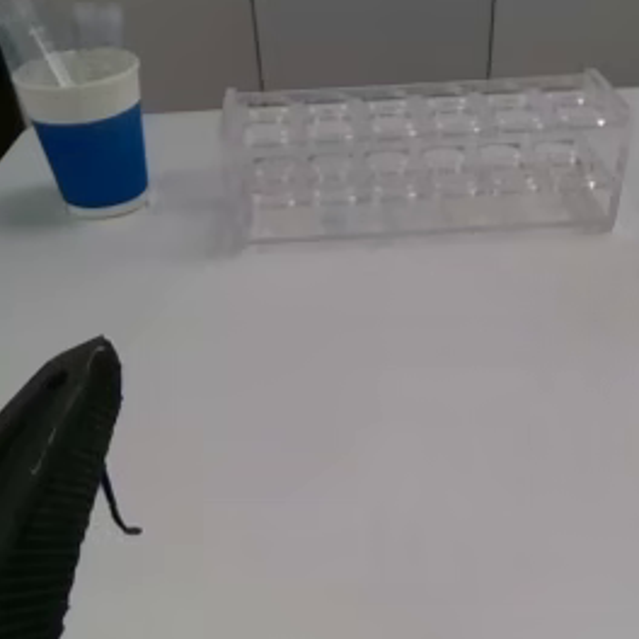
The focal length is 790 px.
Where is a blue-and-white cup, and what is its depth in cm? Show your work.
Location: (85, 112)
Edge pixels: (74, 52), (86, 216)
Apparent size = √((86 - 74)² + (216 - 52)²) = 164 px
Physical size ≈ 10.3 cm
Depth = focal length × physical size / apparent size = 790 × 10.3 / 164 = 49.6 cm
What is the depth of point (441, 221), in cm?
48.5
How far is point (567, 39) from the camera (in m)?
1.247
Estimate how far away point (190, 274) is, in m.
0.463
